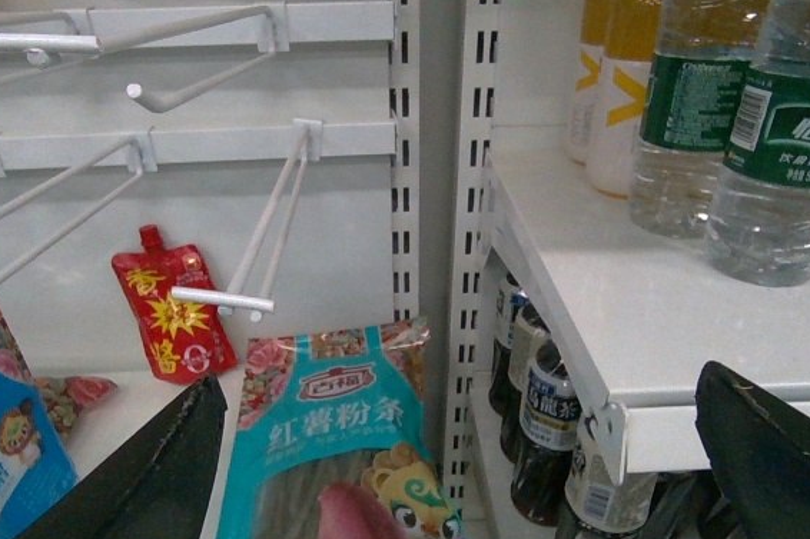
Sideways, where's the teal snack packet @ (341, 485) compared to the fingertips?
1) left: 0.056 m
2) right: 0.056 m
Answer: 1) left: 0.056 m
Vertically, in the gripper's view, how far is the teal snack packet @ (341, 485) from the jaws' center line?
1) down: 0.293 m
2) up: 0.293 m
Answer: 1) down: 0.293 m
